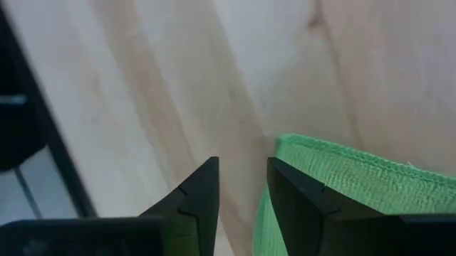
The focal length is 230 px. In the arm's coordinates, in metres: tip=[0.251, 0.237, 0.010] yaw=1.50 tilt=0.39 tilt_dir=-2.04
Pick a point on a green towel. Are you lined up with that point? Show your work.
Green towel: at (393, 187)
Going straight down, the gripper lands at: (259, 154)
Offset right in the image ≈ 0.063 m
Offset up in the image ≈ -0.006 m
Image right, in the arm's axes = (cos(yaw), sin(yaw)) = (cos(1.50), sin(1.50)) = (0.071, 0.997)
Image up, in the arm's axes = (-sin(yaw), cos(yaw)) = (-0.997, 0.071)
Move = offset right * image right + offset up * image up = 0.063 * (0.071, 0.997) + (-0.006) * (-0.997, 0.071) = (0.010, 0.062) m
Goal = tip + move = (0.251, 0.237) + (0.010, 0.062) = (0.261, 0.299) m
Distance to move = sqrt(0.010^2 + 0.062^2) = 0.063 m
Lined up (within 0.02 m)? 0.063 >= 0.02, so no
